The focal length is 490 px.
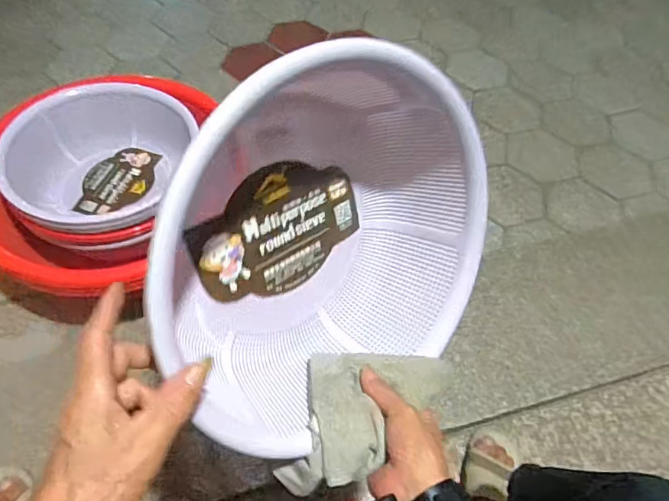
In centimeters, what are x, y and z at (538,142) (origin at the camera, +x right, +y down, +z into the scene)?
(50.9, -27.1, 126.7)

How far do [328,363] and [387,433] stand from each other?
3.80 inches

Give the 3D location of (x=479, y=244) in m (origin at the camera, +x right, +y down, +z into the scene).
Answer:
(0.148, -0.007, 0.517)

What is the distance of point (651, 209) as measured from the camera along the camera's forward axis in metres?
1.164

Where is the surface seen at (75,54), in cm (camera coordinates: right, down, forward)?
(-73.3, -55.4, 135.9)

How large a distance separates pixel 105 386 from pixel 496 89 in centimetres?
130.6

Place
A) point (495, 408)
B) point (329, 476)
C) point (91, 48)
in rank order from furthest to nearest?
point (91, 48), point (495, 408), point (329, 476)

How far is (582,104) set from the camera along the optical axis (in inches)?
52.96

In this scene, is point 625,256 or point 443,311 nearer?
point 443,311

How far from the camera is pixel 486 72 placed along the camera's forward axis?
4.578ft

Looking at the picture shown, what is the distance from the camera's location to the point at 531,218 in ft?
3.694

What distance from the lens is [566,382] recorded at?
885 millimetres

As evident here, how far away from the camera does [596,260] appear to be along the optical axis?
1048 mm

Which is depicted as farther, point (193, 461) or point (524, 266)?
point (524, 266)

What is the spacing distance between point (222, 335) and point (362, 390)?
0.490ft

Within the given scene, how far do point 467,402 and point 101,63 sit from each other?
1246 mm

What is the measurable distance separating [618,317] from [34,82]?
1.467 meters

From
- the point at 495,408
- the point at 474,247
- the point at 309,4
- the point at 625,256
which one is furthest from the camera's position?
the point at 309,4

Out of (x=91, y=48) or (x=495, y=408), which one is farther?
(x=91, y=48)

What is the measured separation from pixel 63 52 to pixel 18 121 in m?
0.632

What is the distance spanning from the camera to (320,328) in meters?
0.554

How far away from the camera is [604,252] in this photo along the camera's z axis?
107.1 centimetres

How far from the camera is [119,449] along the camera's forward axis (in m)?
0.293
